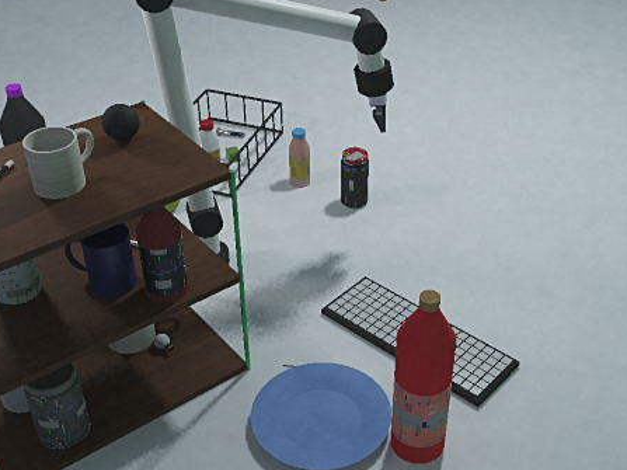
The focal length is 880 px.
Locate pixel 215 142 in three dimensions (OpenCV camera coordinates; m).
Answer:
(-0.217, -0.205, 1.964)

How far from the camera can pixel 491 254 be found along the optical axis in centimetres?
180.5

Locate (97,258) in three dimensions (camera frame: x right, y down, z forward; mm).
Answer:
(-324, 36, 1345)

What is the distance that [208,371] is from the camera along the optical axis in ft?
5.045

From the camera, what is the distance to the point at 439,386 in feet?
4.212

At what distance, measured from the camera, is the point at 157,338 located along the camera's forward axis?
1569 mm

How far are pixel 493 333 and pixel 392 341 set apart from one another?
195 mm

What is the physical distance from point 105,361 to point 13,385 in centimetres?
31.5

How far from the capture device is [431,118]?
2262 millimetres

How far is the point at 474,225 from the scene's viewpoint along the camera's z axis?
188.8 centimetres

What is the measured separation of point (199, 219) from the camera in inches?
66.37

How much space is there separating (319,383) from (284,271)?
1.059 ft

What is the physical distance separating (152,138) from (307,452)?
1.811ft

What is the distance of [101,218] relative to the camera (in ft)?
3.997
